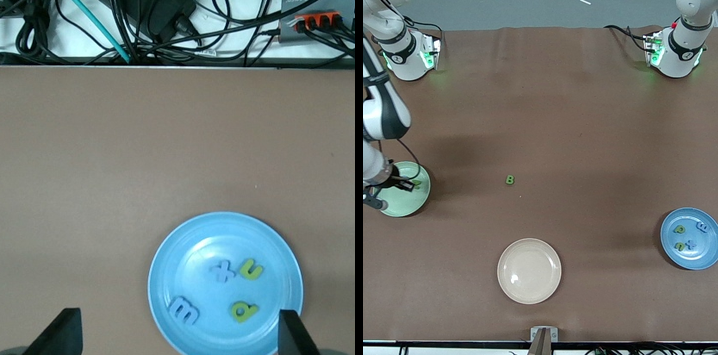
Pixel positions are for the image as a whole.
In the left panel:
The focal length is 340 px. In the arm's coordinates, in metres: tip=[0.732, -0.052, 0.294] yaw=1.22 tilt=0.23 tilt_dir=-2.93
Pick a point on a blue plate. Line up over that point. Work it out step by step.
Blue plate: at (182, 251)
Going straight down, the gripper lands at: (221, 271)
Error right in the picture ≈ -0.053 m
Error up in the picture ≈ 0.028 m
Picture right, in the arm's axes = (cos(yaw), sin(yaw)) = (cos(1.22), sin(1.22)) = (0.344, 0.939)
Picture up, in the arm's axes = (-sin(yaw), cos(yaw)) = (-0.939, 0.344)
Move = error right * picture right + error up * picture up = -0.053 * (0.344, 0.939) + 0.028 * (-0.939, 0.344) = (-0.045, -0.040) m
New position = tip + move = (0.732, -0.052) + (-0.045, -0.040) = (0.687, -0.092) m
Length of the move = sqrt((-0.045)^2 + (-0.040)^2) = 0.060 m
Lined up before the move (within 0.02 m)? 0.060 >= 0.02, so no
